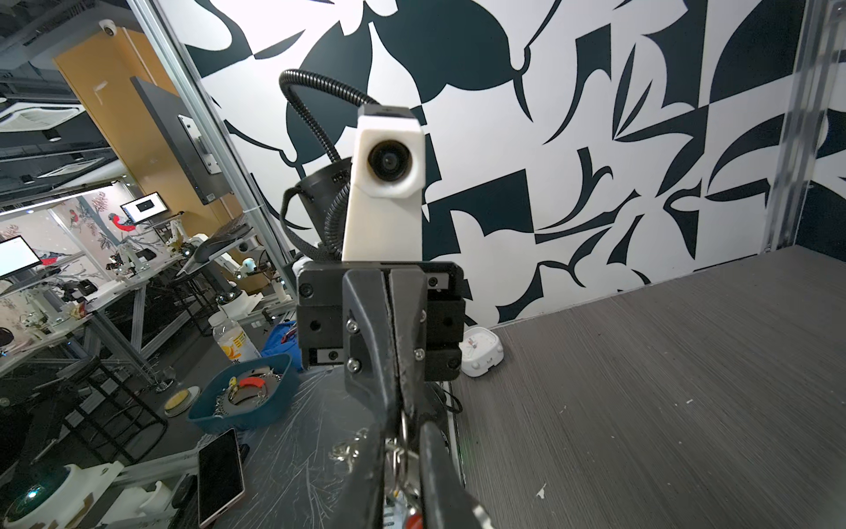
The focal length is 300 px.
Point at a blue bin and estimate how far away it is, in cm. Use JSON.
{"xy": [271, 410], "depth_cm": 64.0}
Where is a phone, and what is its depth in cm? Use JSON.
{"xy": [218, 474], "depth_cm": 55.4}
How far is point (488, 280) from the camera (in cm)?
70.5
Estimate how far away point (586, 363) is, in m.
0.523
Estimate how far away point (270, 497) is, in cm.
51.1
